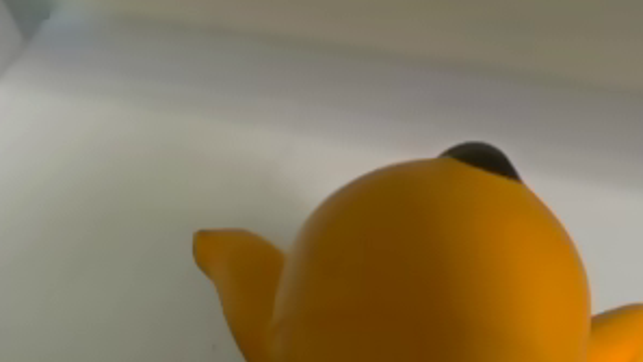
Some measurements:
> Depth to point (x=291, y=79), please. Tell me briefly.
Roughly 34.4cm from the viewpoint.
> Is the distance from the camera to point (x=128, y=313) smaller than the distance from the camera to point (x=332, y=144)?
Yep
> How do point (x=589, y=252) and point (x=42, y=163) compare, which is closer to the camera? Tell me briefly.
Point (x=589, y=252), by the look of it.
> Find the depth of point (x=594, y=139). Tell me briefly.
About 30.3cm.
> If you stretched a string from point (x=252, y=215) straight to point (x=128, y=313), how long would it be? Answer in a sentence.
They're about 6.2cm apart.
> Given 50cm, is point (x=252, y=215) nearer the camera than that?
Yep
